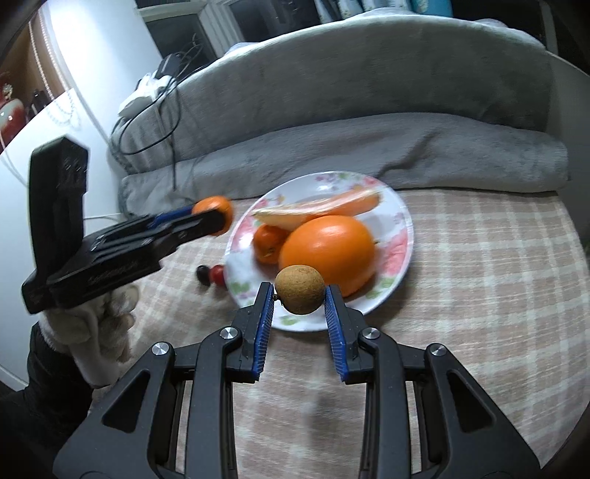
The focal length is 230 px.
Next: depth of point <308, 334> minus depth of the kiwi near <301, 289>.
(1) 1.6 centimetres
(2) 6.7 centimetres
(3) 3.2 centimetres
2

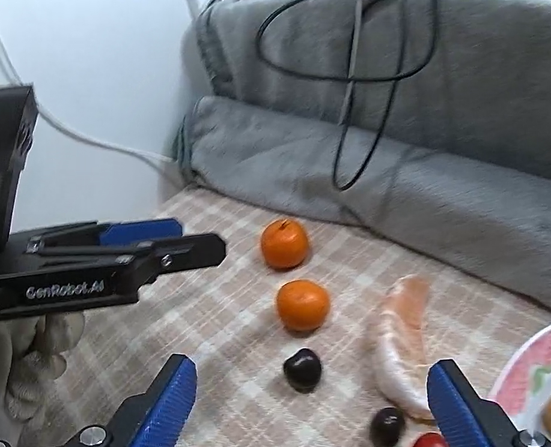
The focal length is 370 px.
Next: depth of point <351, 36> minus depth of the floral plate near <535, 373>.
(1) 12.1 centimetres
(2) 7.0 centimetres
1

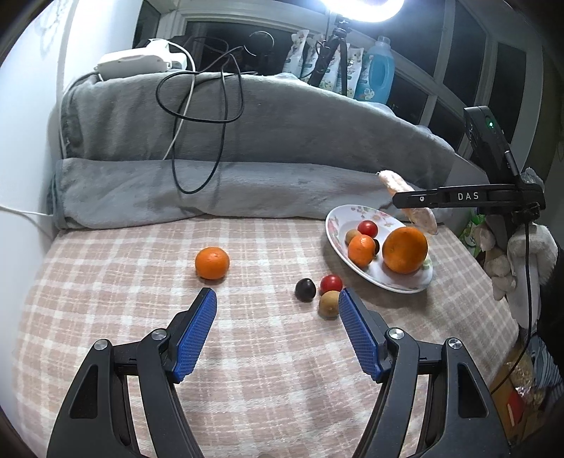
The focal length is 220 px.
Next: depth of point <314, 281> minus depth of the loose mandarin near <212, 263>.
(1) 12.3 centimetres
(2) 4.1 centimetres
(3) 5.9 centimetres
(4) 8.5 centimetres
2

